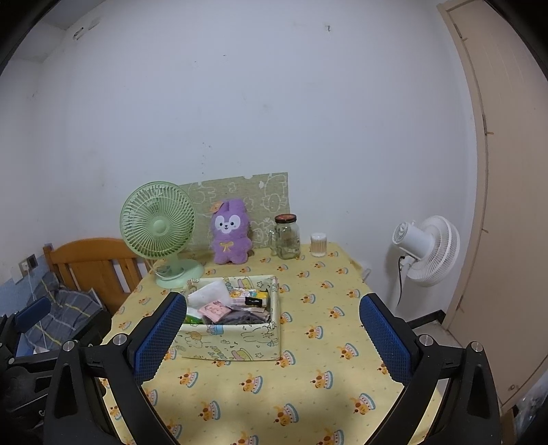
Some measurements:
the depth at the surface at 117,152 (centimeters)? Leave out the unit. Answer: 65.2
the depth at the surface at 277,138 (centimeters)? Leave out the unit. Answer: 68.9
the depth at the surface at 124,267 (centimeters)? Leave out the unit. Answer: 79.8
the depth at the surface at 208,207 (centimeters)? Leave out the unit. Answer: 76.1
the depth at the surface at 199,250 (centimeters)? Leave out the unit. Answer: 81.6
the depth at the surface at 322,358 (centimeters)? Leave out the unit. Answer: 32.6
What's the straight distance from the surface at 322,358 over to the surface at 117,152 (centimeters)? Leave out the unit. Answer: 97.8
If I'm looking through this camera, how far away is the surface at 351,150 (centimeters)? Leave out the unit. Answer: 71.0
